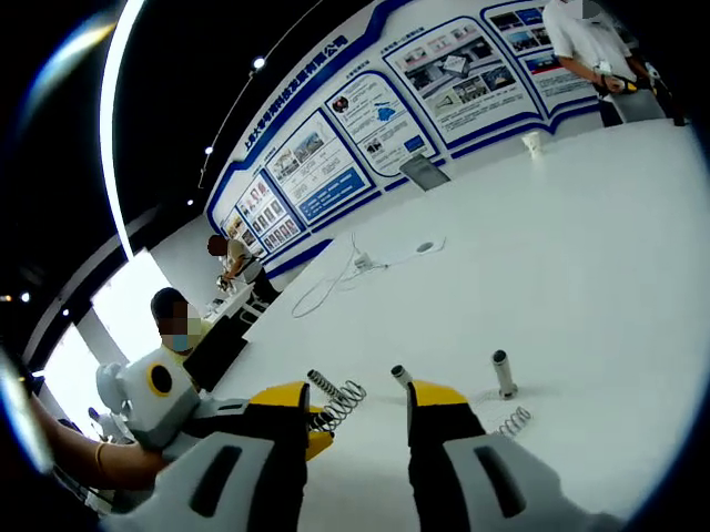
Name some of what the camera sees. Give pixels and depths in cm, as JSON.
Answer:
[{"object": "loose spring", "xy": [513, 421], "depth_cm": 12.3}]

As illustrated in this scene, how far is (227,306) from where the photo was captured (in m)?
2.076

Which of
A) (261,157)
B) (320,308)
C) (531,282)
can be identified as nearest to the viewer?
(531,282)

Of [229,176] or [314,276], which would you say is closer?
[314,276]

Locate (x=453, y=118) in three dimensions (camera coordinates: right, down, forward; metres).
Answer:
(0.804, -1.338, 1.546)

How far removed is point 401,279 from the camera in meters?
0.450

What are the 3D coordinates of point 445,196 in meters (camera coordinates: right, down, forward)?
(0.306, -0.276, 0.756)

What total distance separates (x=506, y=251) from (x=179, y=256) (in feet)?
16.645

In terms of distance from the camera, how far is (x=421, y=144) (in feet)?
6.025

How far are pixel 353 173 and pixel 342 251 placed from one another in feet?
5.540

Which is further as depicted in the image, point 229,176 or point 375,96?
point 229,176

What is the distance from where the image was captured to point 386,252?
630 millimetres

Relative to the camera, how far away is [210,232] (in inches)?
166.05

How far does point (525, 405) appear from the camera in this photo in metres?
0.130

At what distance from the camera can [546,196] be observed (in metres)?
0.346

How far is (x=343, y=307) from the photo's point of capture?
49.8 cm

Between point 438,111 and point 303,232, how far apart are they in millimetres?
2350

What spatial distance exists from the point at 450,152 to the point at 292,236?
2.475 meters
